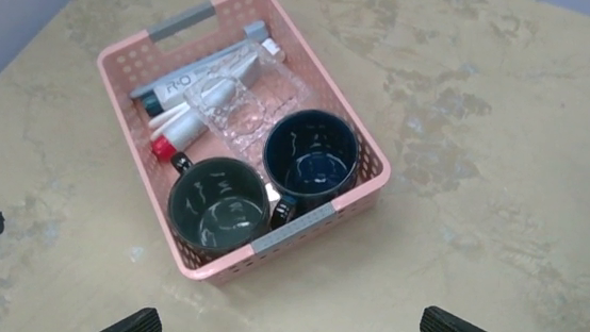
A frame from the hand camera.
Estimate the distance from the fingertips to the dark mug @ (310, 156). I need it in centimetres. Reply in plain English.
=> roughly 36.3 cm
